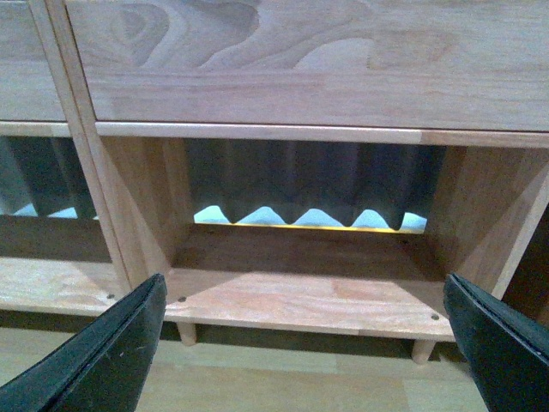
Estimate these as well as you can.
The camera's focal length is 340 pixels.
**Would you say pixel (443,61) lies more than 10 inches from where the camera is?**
Yes

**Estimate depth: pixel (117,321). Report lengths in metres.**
Approx. 0.078 metres

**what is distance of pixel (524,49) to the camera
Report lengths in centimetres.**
Approx. 33.3 centimetres

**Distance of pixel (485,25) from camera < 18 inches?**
Yes

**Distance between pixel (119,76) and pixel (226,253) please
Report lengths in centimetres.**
Approx. 46.3 centimetres

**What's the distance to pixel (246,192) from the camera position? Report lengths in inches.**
Approx. 33.8 inches

